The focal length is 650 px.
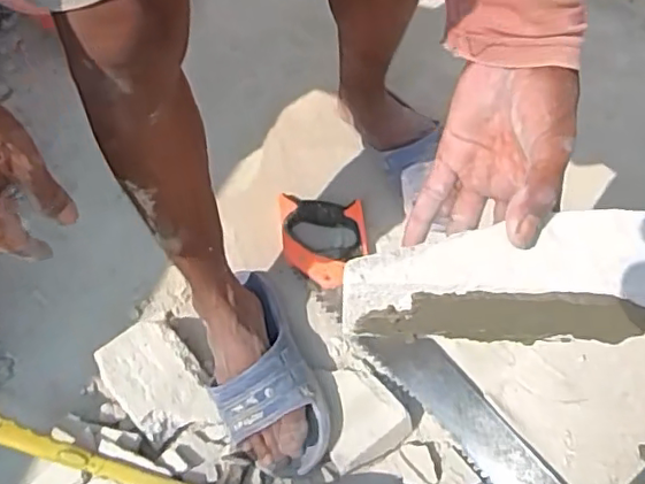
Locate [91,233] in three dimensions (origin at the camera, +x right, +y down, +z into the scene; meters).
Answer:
(-0.306, -0.010, 0.900)

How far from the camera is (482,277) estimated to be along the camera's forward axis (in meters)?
0.35

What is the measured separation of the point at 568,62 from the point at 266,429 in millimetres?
515

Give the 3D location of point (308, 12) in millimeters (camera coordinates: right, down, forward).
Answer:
(-22, -386, 1109)

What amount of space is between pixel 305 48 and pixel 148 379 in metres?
0.58

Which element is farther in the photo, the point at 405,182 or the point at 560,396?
the point at 405,182

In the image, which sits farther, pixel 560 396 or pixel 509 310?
pixel 560 396

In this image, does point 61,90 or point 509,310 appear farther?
point 61,90

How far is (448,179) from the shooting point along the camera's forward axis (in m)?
0.43

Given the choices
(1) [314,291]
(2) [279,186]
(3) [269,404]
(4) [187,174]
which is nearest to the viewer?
(4) [187,174]

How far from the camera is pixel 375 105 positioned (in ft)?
2.78

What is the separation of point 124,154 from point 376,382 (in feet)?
1.26

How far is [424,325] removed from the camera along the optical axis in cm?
40.7

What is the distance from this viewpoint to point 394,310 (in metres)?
0.39

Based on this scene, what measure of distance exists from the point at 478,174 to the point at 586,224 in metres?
0.09

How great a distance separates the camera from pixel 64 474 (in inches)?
28.94

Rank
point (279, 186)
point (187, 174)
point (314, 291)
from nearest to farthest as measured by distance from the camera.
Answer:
1. point (187, 174)
2. point (314, 291)
3. point (279, 186)

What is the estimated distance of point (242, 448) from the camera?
2.424ft

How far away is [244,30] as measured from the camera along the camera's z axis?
3.527 ft

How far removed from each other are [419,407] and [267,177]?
39.1 cm

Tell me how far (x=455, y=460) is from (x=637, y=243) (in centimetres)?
43.6

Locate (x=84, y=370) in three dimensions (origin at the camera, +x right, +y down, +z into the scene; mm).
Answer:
(-290, 158, 827)

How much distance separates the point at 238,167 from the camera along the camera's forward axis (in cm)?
94.3
